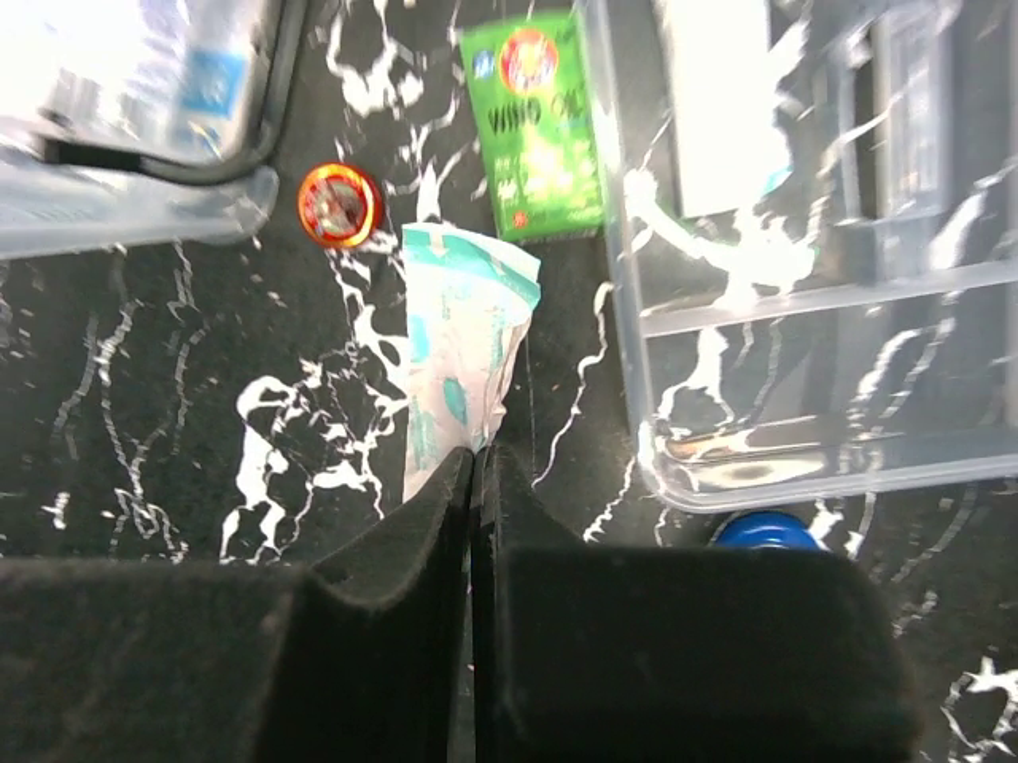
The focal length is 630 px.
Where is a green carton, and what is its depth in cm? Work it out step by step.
Location: (535, 127)
Opposite edges: (480, 138), (591, 117)
Size in the image = sqrt((591 - 480)^2 + (138 - 117)^2) = 113 px
Actual size ≈ 3.0 cm
Distance = focal length * actual size / size in the image = 630 * 3.0 / 113 = 16.7 cm
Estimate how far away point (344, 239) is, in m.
0.194
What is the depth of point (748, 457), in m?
0.207
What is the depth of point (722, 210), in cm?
18.3
